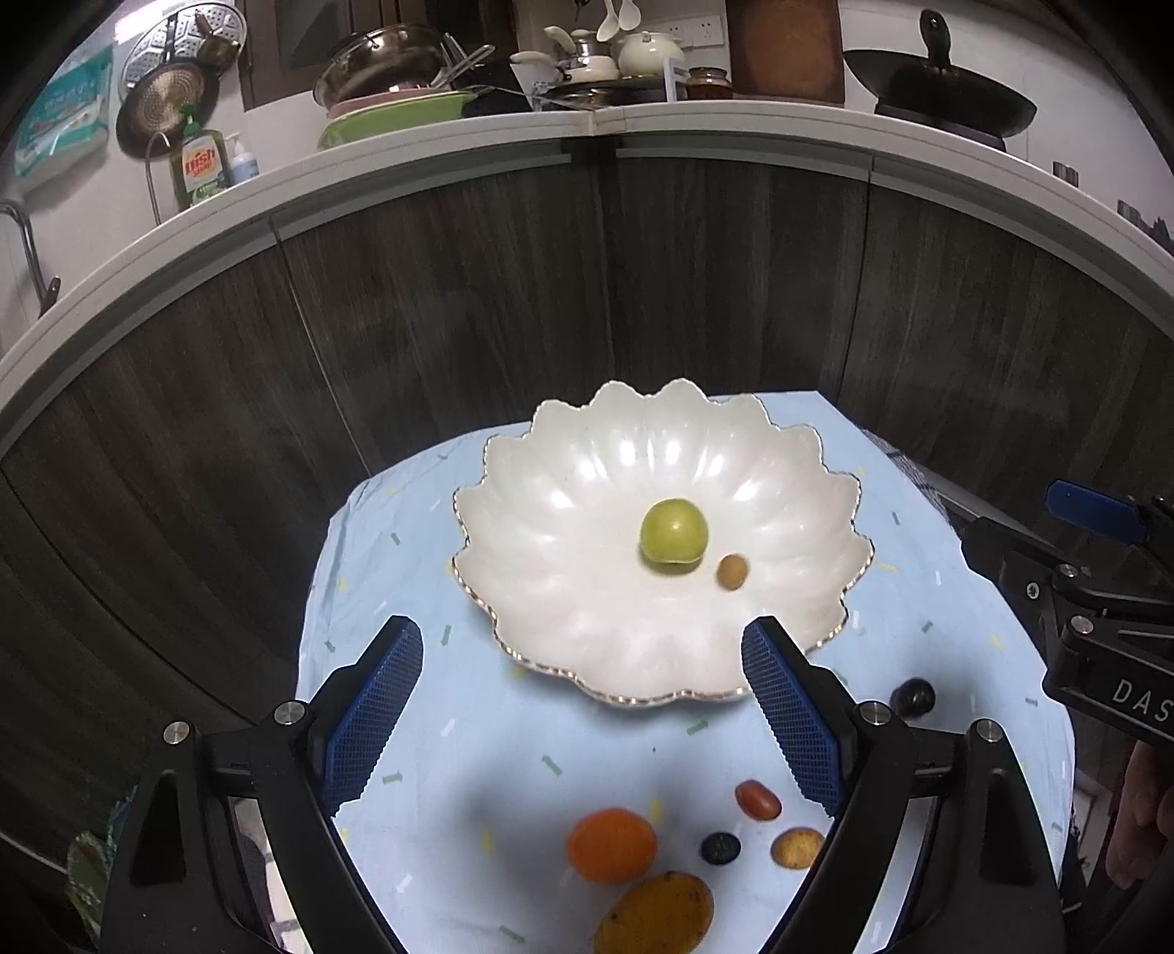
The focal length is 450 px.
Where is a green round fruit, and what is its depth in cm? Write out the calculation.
Location: (674, 531)
Endpoints: (640, 531), (707, 531)
Span in the image = 707 − 640 = 67 px
Real span ≈ 4.7 cm
Depth = focal length × real span ÷ span in the image = 450 × 4.7 ÷ 67 = 31.6 cm
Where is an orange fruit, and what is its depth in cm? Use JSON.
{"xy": [613, 842], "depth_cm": 17.2}
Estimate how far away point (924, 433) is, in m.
0.41
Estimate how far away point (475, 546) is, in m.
0.29
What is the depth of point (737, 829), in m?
0.19
